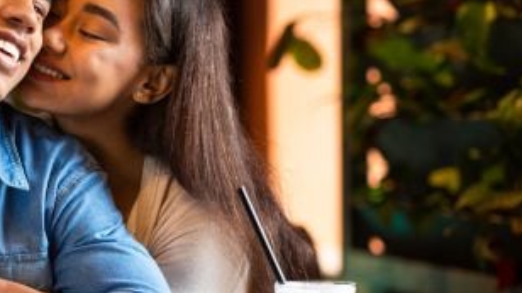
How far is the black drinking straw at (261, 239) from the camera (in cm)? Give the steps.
Opposite edges: (240, 186), (283, 285)
Physical size ≈ 10.9 cm
Size in pixels = sqrt((283 - 240)^2 + (285 - 186)^2) = 108 px
Focal length ≈ 1980 px
Distance from the camera = focal length * physical size / size in pixels = 1980 * 10.9 / 108 = 199.8 cm
